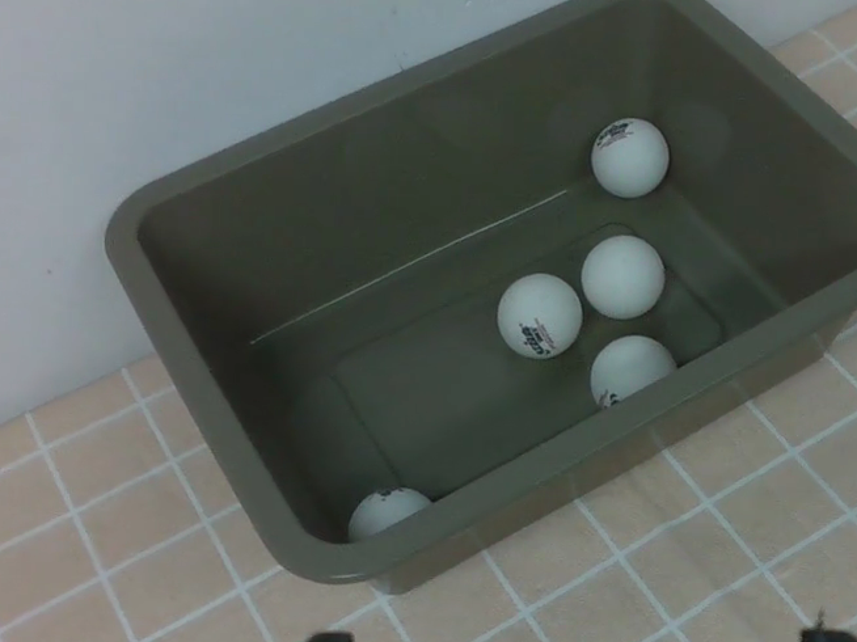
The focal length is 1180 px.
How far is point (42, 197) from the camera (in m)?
0.50
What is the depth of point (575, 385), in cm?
56.2
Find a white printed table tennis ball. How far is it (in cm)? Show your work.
Position in the image: (541, 315)
Opposite edges: (509, 286), (568, 345)
Size in pixels = sqrt((568 - 509)^2 + (345 - 286)^2) = 83 px
Actual size ≈ 3.8 cm
Depth = focal length * actual size / size in pixels = 1180 * 3.8 / 83 = 54.0 cm
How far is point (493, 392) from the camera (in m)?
0.56
